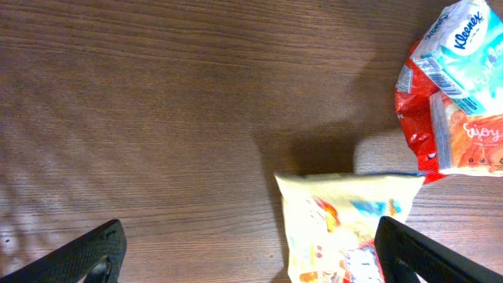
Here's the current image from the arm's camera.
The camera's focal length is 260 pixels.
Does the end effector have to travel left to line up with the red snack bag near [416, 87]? no
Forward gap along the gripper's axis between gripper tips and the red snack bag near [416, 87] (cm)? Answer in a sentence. Along the gripper's pointing direction, the red snack bag near [416, 87] lies ahead of the fingertips by 15.0 cm.
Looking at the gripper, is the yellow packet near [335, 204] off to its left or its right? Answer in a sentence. To bring the tool in line with the yellow packet near [335, 204], nudge it right.
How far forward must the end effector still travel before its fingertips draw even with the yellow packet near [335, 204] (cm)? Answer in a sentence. The along-axis distance from the fingertips to the yellow packet near [335, 204] works out to 10.3 cm.
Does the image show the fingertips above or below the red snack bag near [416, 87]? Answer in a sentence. The fingertips appear below the red snack bag near [416, 87] in the image.
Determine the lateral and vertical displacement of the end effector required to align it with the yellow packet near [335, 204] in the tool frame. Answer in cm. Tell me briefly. Shift 7.3 cm to the right and 7.3 cm down.
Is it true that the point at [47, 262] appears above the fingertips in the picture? No.
